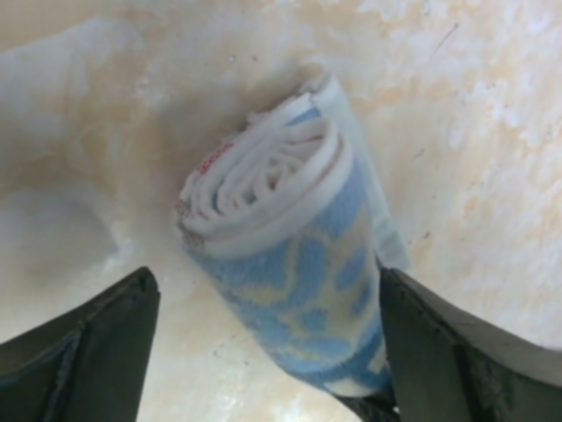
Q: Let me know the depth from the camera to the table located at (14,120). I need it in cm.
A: Roughly 12.6cm from the viewpoint.
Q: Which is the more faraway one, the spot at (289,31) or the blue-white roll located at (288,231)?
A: The spot at (289,31) is deeper.
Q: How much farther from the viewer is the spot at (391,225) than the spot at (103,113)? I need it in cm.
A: Estimated 10.1cm.
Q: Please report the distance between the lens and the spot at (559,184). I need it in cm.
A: Maybe 36.3cm.
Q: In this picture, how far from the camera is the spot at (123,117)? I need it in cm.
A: 14.4cm.
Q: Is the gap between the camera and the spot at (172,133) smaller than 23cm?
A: Yep
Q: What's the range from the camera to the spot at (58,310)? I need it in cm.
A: 15.1cm.
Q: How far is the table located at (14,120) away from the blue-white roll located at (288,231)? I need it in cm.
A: roughly 8.1cm
